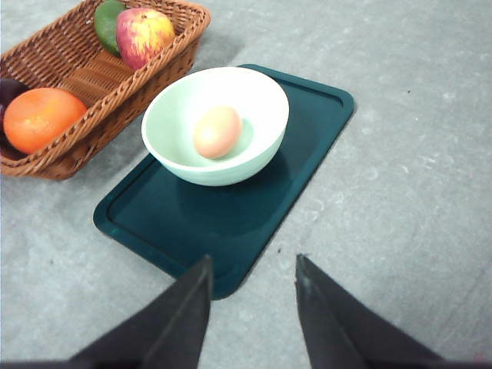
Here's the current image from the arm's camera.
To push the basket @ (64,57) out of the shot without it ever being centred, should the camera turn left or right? right
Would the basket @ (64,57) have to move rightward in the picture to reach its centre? yes
